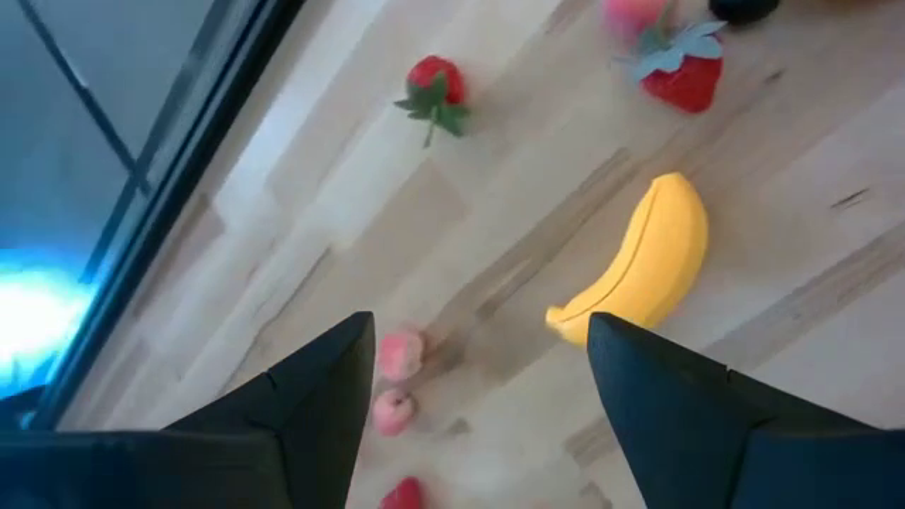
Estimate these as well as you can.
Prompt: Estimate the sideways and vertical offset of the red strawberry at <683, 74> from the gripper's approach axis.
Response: 3.3 inches to the right, 2.3 inches up

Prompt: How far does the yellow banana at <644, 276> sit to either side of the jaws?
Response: 2.9 inches to the right

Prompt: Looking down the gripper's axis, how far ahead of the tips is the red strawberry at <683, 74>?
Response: 4.2 inches

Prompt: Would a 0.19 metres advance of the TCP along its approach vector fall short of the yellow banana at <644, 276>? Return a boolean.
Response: false

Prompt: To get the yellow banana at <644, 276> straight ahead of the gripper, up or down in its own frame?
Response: down

